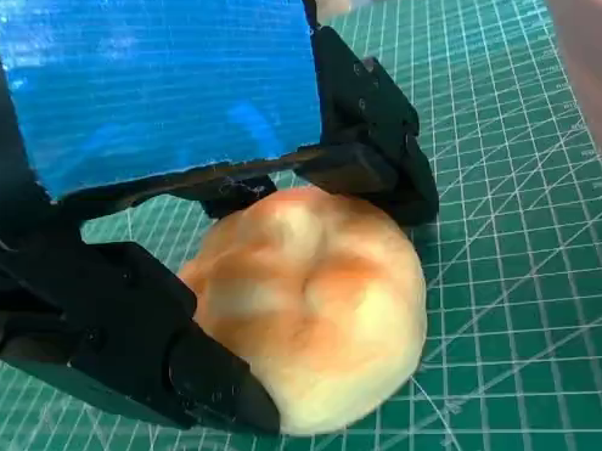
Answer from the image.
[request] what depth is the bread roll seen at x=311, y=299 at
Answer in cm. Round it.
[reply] 11 cm
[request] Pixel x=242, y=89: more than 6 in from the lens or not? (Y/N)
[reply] N
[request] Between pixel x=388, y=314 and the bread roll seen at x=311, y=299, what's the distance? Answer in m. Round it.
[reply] 0.02 m
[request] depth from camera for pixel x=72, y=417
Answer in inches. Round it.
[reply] 7 in
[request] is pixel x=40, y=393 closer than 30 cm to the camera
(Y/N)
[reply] Y
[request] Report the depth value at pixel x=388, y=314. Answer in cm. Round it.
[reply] 11 cm
